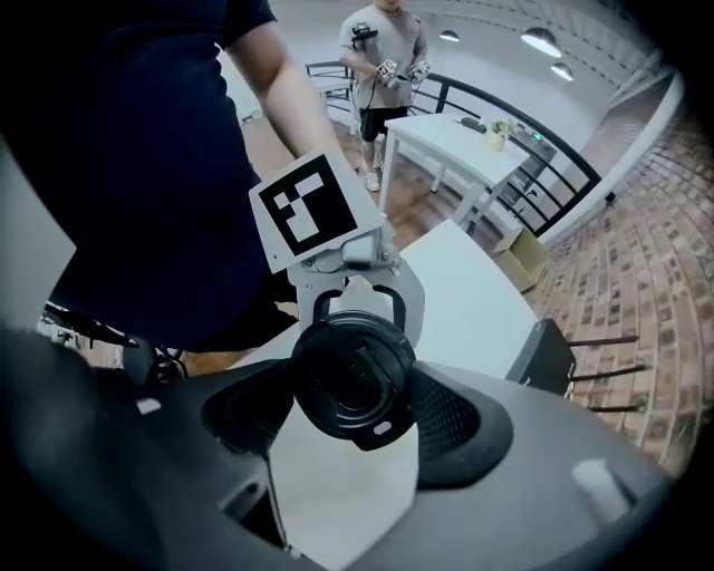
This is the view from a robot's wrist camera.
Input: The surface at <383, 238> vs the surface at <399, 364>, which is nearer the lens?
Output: The surface at <399, 364>
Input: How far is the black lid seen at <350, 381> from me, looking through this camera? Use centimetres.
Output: 8.8 centimeters
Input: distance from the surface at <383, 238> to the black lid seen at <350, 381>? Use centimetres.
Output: 10.3 centimeters
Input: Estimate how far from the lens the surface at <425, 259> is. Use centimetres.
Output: 34.6 centimeters
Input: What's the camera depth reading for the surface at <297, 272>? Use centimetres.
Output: 14.8 centimeters
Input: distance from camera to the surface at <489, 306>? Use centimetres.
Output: 30.0 centimeters
